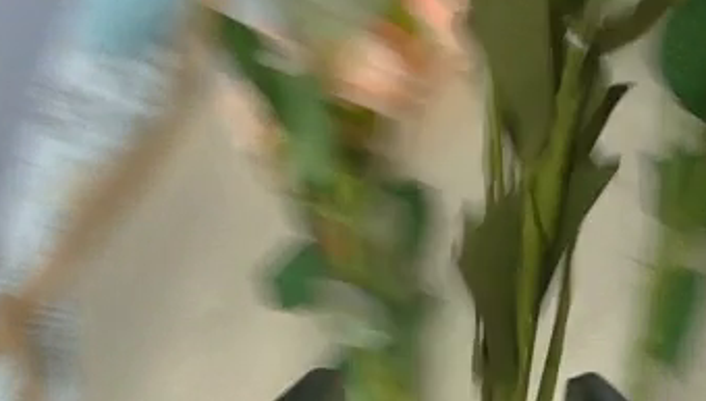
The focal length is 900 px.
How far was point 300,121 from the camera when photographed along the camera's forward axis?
32.4cm

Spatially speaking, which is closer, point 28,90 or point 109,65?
point 109,65

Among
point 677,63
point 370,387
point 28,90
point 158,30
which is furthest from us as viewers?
point 28,90

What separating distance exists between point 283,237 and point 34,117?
0.760ft

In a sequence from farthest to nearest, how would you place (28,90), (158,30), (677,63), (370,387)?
(28,90)
(158,30)
(370,387)
(677,63)

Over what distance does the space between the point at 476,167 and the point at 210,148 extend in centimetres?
15.4

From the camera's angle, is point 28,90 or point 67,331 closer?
point 67,331

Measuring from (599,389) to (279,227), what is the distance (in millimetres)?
275

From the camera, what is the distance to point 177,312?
1.407 ft

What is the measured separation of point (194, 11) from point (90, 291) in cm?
15.2

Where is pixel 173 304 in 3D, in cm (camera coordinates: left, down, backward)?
(8.3, 5.0, -43.3)

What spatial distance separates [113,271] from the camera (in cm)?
47.0

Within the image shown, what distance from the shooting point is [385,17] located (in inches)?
12.78

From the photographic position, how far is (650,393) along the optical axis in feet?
0.880

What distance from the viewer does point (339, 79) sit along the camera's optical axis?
327 mm

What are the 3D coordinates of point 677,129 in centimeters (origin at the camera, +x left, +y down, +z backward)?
(-10.4, -2.3, -28.1)

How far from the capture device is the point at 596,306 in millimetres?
287

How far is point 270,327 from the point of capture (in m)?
0.386

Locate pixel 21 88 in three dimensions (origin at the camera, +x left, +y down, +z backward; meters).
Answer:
(0.197, -0.066, -0.574)

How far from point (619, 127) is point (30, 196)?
364mm

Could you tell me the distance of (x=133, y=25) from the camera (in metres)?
0.474

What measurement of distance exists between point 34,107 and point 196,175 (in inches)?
6.53
